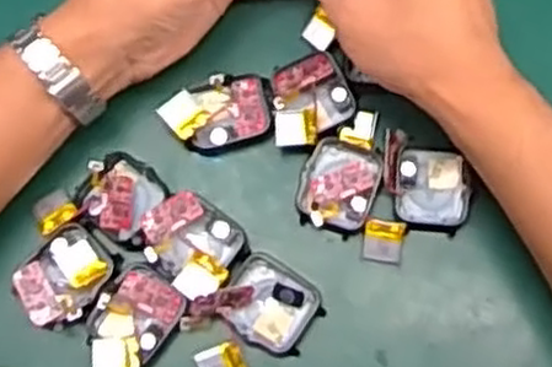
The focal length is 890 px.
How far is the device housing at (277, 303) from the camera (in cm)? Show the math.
Opposite edges: (231, 281), (306, 330)
Actual size ≈ 4.4 cm
Apparent size = √((306 - 231)² + (330 - 281)²) = 90 px
Distance from the camera = focal length × actual size / apparent size = 890 × 4.4 / 90 = 43.5 cm
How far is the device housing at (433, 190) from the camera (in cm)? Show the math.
Opposite edges: (434, 149), (434, 230)
Actual size ≈ 4.1 cm
Apparent size = 230 - 149 = 81 px
Distance from the camera = focal length × actual size / apparent size = 890 × 4.1 / 81 = 45.0 cm
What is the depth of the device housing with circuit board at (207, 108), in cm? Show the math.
Opposite edges: (164, 122), (268, 87)
Actual size ≈ 5.7 cm
Apparent size = √((268 - 164)² + (122 - 87)²) = 110 px
Distance from the camera = focal length × actual size / apparent size = 890 × 5.7 / 110 = 46.1 cm
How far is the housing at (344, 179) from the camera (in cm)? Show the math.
Opposite edges: (346, 141), (321, 228)
Actual size ≈ 4.6 cm
Apparent size = √((346 - 321)² + (228 - 141)²) = 91 px
Distance from the camera = focal length × actual size / apparent size = 890 × 4.6 / 91 = 45.0 cm
